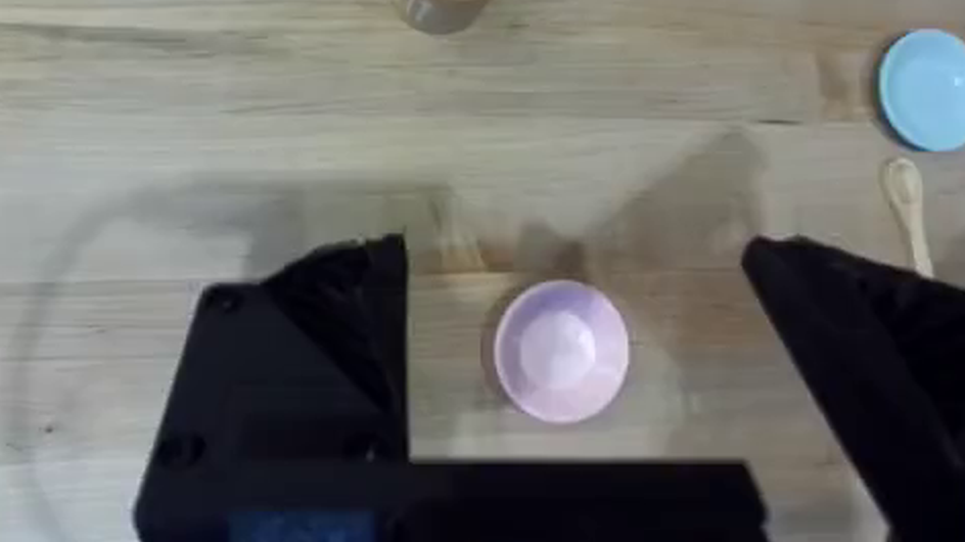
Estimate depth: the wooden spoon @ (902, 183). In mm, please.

Roughly 478 millimetres.

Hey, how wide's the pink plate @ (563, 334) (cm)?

Somewhere near 7.9 centimetres.

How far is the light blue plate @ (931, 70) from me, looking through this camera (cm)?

Depth: 48.3 centimetres.

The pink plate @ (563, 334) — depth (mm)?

Roughly 429 millimetres.

